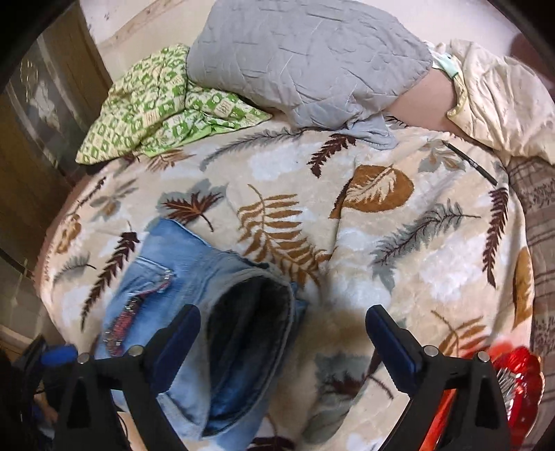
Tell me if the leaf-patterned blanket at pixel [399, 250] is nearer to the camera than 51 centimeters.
yes
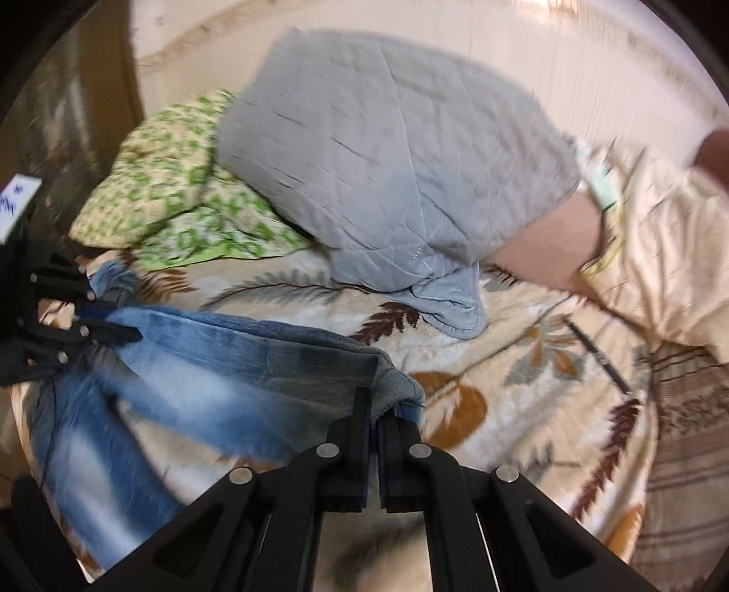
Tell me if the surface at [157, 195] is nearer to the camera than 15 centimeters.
no
